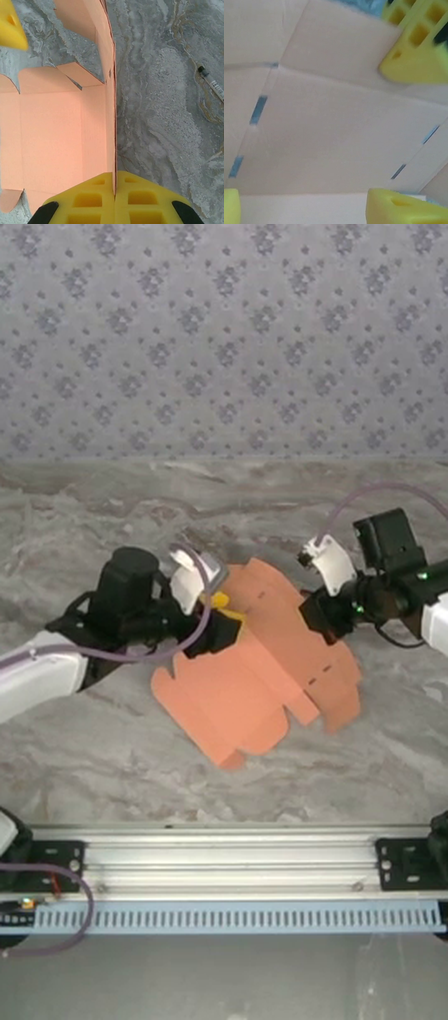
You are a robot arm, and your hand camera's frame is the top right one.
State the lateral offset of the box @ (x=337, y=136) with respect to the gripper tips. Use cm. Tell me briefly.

2 centimetres to the right to line up with the box @ (x=337, y=136).

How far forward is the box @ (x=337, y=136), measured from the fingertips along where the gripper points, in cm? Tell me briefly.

That'd be 8 centimetres.

